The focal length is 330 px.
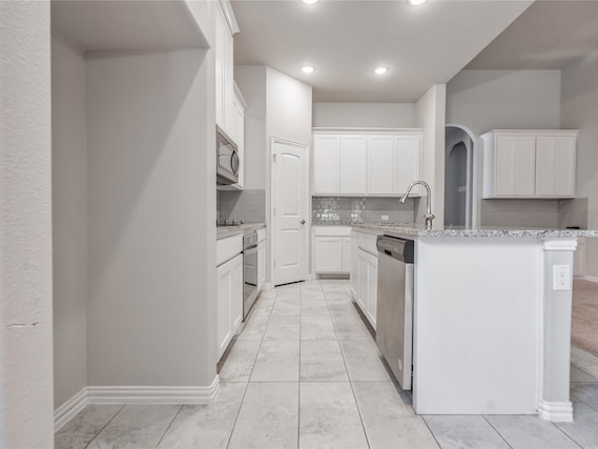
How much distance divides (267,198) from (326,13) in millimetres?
2242

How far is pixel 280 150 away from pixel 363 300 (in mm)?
2535

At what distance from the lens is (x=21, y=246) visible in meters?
0.61

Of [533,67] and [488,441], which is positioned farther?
[533,67]

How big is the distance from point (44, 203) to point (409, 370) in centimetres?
165

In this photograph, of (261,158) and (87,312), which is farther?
(261,158)

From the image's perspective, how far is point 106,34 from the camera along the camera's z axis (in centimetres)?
158

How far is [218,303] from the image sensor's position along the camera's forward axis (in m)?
2.00

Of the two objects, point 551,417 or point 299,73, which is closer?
point 551,417

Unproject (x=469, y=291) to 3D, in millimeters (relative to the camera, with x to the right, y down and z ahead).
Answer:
(832, 328, 1593)

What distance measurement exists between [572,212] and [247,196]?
5.15 metres

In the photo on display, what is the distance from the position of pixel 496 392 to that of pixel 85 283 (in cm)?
213

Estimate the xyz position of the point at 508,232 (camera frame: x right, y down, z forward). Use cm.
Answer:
(98, 4, 152)

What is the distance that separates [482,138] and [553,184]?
1293 millimetres

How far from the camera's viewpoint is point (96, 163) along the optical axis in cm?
171

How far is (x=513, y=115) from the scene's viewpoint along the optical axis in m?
5.50

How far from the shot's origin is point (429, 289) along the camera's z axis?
5.24 ft

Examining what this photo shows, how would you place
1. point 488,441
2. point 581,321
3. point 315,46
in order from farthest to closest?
point 315,46, point 581,321, point 488,441

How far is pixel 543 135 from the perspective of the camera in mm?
5142

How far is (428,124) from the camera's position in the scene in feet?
17.0

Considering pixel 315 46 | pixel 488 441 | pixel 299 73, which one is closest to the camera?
pixel 488 441

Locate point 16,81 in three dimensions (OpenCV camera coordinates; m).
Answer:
(-0.50, -0.25, 0.59)

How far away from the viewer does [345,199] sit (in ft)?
18.8
